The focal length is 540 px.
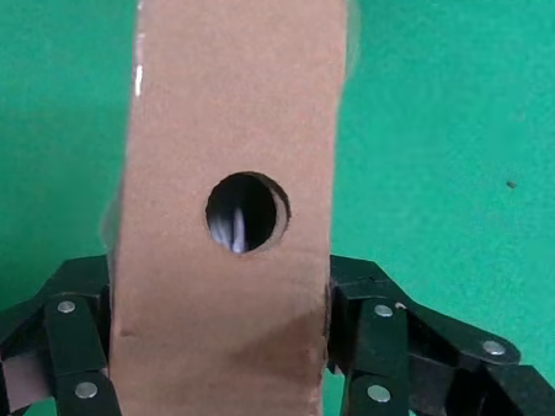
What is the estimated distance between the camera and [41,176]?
36.7 centimetres

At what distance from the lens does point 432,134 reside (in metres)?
0.43

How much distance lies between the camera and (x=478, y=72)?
0.44 metres

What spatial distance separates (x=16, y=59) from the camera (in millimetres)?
371

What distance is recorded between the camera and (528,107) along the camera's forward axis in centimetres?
44.9

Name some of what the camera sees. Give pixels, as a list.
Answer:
- small brown cardboard box [231, 110]

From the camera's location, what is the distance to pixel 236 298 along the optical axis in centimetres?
12.3

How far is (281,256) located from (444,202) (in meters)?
0.33

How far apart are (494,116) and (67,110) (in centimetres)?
32.2

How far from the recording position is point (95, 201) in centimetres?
37.2

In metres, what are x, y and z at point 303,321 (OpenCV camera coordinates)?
(0.005, 0.026, 0.126)

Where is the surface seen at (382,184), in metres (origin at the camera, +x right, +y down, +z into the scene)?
(0.076, -0.017, 0.422)

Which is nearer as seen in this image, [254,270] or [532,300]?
[254,270]

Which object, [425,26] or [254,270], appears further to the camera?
[425,26]

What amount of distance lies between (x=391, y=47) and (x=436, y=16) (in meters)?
0.04

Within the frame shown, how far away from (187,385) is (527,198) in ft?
1.26

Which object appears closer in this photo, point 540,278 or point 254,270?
point 254,270

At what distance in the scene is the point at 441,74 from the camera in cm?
43.9
